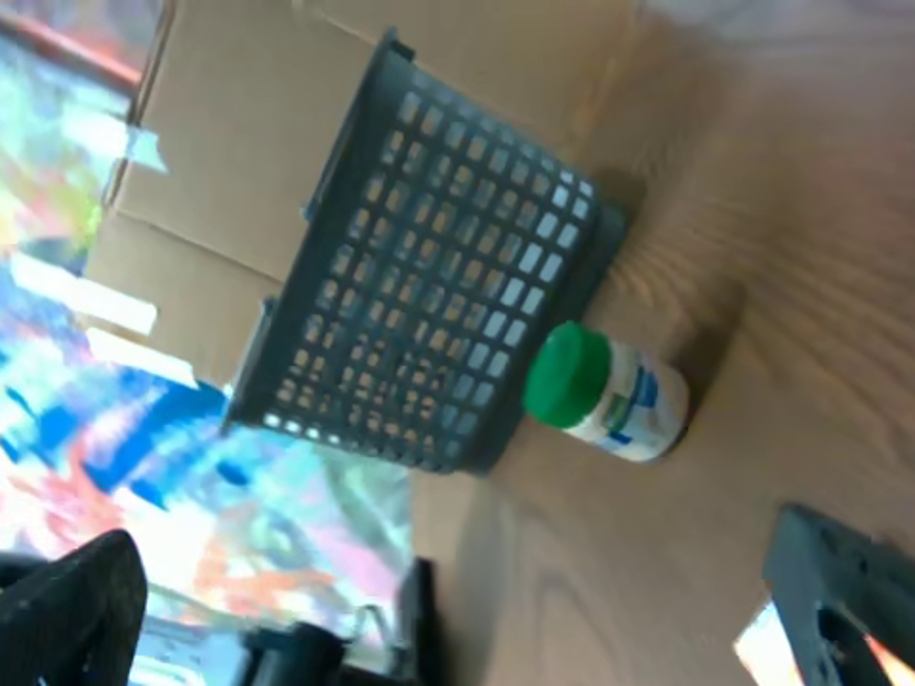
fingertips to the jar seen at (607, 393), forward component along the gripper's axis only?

Still 24.5 centimeters.

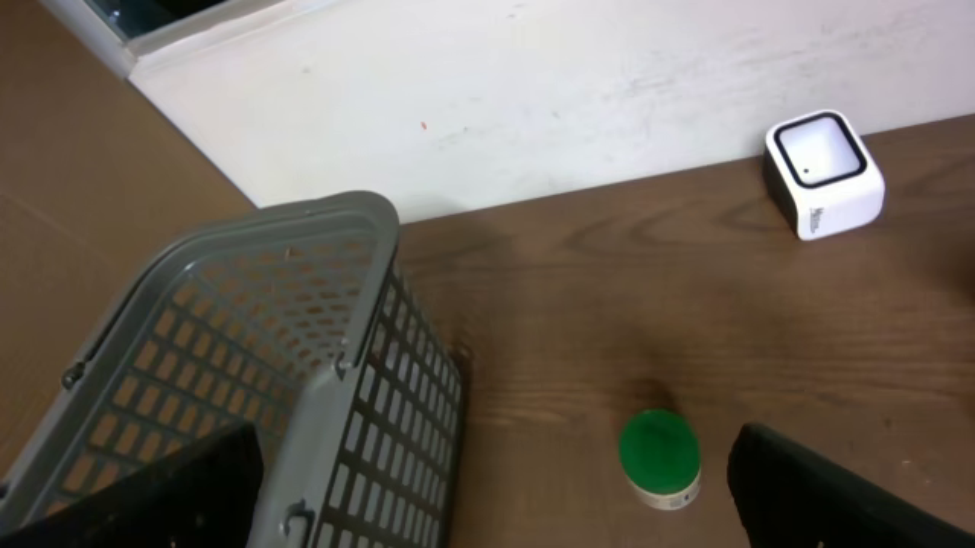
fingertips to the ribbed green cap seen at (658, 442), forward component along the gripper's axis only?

Still 24.0 centimeters.

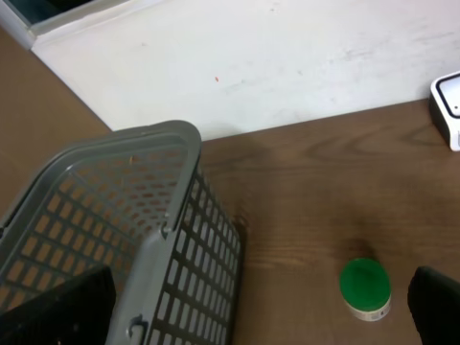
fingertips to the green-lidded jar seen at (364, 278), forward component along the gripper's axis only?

Still 24.1 centimeters.

